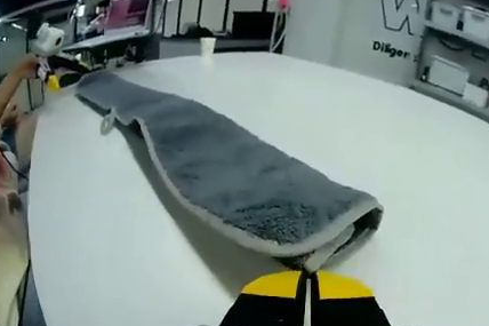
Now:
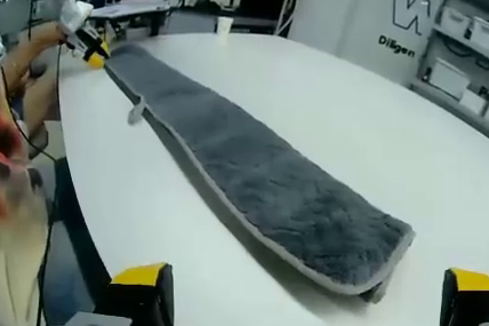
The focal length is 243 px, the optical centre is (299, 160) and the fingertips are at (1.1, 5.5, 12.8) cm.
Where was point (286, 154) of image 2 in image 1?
[240, 139]
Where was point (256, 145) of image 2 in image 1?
[210, 134]
